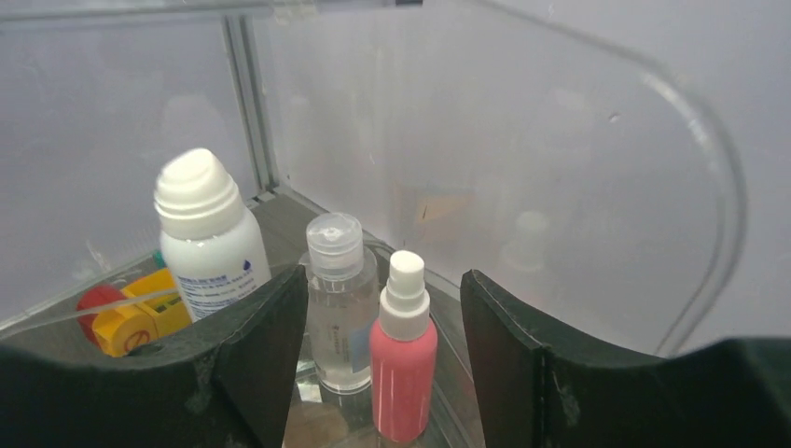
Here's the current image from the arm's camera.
Prompt: Which of the white bottle located at (210,237) or the lid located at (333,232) would a right-to-left scan of the image pass over second?
Response: The white bottle.

Prompt: In a photo editor, should I drag the white bottle located at (210,237) right or left to bring it horizontally closer to the lid?
Response: Right.

